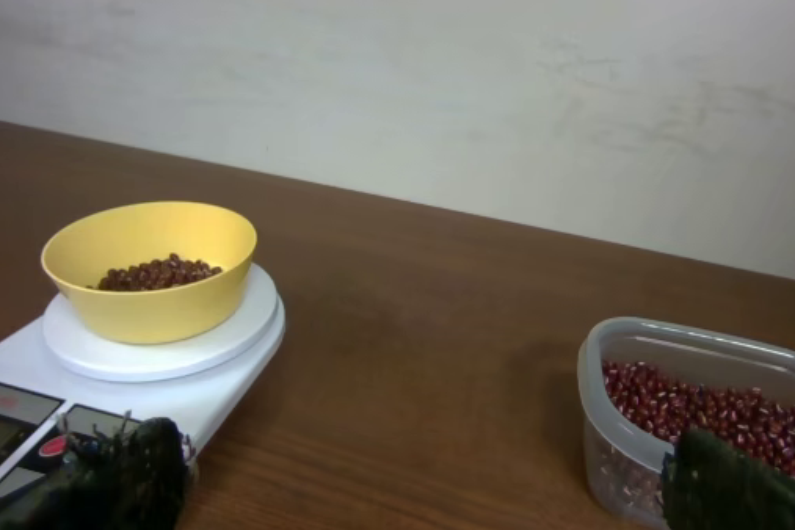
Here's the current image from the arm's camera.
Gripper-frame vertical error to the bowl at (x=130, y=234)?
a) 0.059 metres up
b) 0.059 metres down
b) 0.059 metres down
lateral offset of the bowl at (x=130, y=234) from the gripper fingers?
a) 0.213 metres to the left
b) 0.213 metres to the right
a) 0.213 metres to the left
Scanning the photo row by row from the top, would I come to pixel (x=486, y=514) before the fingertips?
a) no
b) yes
a) no
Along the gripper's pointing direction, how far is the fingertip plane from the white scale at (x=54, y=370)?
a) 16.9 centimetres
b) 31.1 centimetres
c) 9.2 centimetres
a) 16.9 centimetres
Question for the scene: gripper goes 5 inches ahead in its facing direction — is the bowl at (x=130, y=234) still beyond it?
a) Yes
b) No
a) Yes
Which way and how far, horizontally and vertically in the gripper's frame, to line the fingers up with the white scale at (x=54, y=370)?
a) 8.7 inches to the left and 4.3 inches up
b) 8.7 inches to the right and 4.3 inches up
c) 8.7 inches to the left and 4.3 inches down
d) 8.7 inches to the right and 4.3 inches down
c) 8.7 inches to the left and 4.3 inches down
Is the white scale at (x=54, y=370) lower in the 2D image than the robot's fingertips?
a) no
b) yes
a) no
